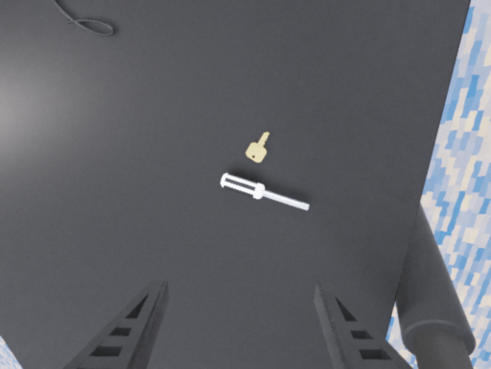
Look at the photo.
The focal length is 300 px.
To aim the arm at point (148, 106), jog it 5.0 inches left and 0.6 inches up.
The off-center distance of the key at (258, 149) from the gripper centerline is 0.7 inches right.
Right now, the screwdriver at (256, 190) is 11.7 inches from the gripper tips.
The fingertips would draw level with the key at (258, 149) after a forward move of 11.5 inches.
